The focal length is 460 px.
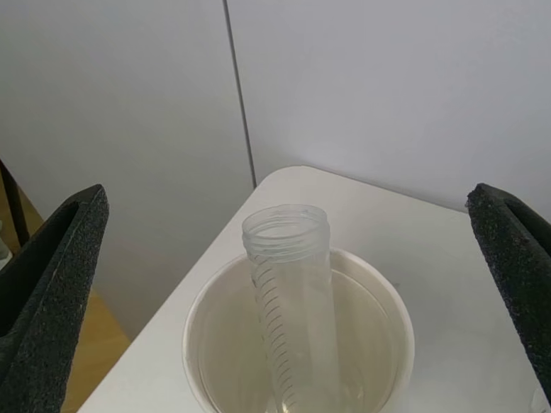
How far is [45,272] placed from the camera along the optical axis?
0.281ft

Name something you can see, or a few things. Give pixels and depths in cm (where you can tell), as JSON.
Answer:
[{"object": "blue paper cup", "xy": [397, 314], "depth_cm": 16.4}, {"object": "empty clear tube", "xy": [298, 314]}]

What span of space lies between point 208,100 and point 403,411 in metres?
0.26

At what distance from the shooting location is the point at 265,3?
10.98 inches

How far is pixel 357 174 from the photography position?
33.6 cm

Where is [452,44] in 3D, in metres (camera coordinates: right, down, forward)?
(0.090, -0.083, 0.240)

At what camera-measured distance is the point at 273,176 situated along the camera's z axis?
35.3 centimetres

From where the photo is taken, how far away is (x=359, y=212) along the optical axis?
0.32 m

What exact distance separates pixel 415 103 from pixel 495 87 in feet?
0.14

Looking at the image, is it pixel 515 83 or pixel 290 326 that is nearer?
pixel 290 326

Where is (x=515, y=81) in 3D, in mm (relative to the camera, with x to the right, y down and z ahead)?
(121, -63, 237)

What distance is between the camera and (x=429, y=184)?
1.013ft

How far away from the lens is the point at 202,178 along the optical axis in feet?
1.49

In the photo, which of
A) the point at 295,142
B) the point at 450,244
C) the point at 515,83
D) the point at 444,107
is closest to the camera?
the point at 515,83

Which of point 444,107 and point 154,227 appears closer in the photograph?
point 444,107

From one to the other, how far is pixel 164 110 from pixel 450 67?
0.25 meters

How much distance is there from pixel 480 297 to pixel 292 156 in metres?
0.17

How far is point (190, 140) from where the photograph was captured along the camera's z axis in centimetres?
42.1
